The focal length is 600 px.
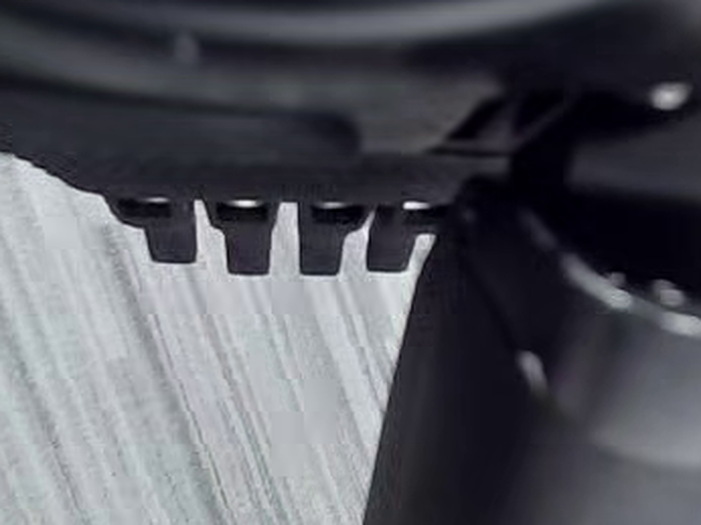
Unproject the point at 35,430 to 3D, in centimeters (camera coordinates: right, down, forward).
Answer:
(-28.5, 15.2, 51.3)

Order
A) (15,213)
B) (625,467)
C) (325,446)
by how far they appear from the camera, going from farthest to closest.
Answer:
1. (325,446)
2. (15,213)
3. (625,467)

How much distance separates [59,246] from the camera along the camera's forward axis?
0.542 m

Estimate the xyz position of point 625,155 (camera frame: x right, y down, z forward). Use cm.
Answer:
(2.3, -0.9, 5.4)

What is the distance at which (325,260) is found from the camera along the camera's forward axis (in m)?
0.139

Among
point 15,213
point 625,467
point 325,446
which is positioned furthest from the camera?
point 325,446

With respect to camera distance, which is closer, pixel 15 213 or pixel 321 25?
pixel 321 25

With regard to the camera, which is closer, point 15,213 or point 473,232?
point 473,232

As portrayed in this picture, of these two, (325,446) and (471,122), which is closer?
(471,122)

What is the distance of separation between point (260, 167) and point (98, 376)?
544 mm

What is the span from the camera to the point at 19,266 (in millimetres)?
518

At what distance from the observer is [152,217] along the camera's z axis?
0.371ft

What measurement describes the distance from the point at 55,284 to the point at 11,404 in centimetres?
11.4

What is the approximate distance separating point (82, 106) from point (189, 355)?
23.05 inches

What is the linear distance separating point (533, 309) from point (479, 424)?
0.011 metres

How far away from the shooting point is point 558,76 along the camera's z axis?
2.06 inches

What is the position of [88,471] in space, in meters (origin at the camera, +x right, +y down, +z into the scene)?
(-0.248, 0.198, 0.537)

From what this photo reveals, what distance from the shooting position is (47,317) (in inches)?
20.82

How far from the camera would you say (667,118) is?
0.053 meters

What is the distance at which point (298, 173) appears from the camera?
0.249 feet

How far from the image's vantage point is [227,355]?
63.8 centimetres
